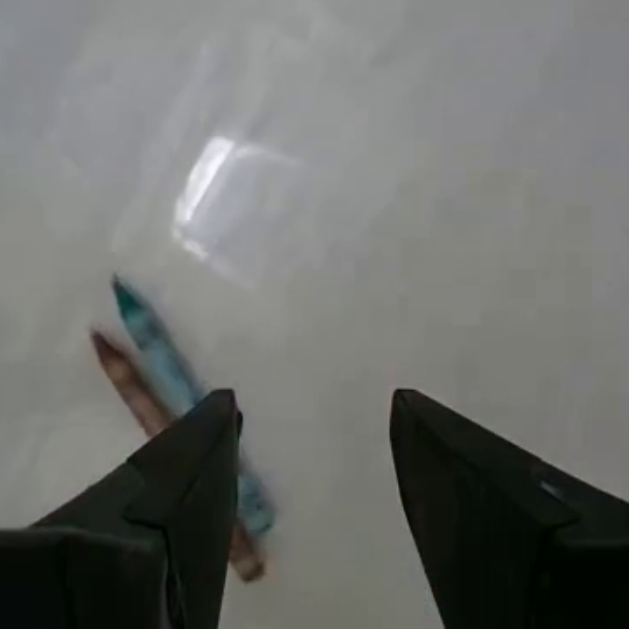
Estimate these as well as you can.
I need to move sideways to line up with the brown-tipped paper-wrapped crayon at pixel (154, 409), and the move is 4.3 centimeters left.
I need to move sideways to line up with the teal wax crayon at pixel (170, 376), and the move is 3.8 centimeters left.
For the fingertips to be even with the teal wax crayon at pixel (170, 376), the arm must advance 5.9 centimeters.
In this image, the depth of the brown-tipped paper-wrapped crayon at pixel (154, 409) is roughly 17.4 centimeters.
